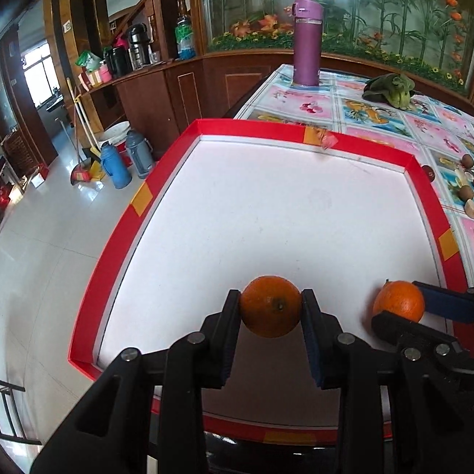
Working up from the photo's lower edge, would the purple bottle located at [307, 73] be met sooner than the brown round fruit located at [270, 303]? Answer in JSON. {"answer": "no"}
For an observer way out past the brown round fruit located at [270, 303] and the purple bottle located at [307, 73], facing the camera, which would be the foreground object, the purple bottle located at [307, 73] or the brown round fruit located at [270, 303]? Answer in JSON. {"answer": "the purple bottle"}
Suppose we store range-from-camera for the brown round fruit located at [270, 303] and the purple bottle located at [307, 73]. Which gets the minimum of the two ranges, the purple bottle located at [307, 73] or the brown round fruit located at [270, 303]? Answer in JSON. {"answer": "the brown round fruit"}
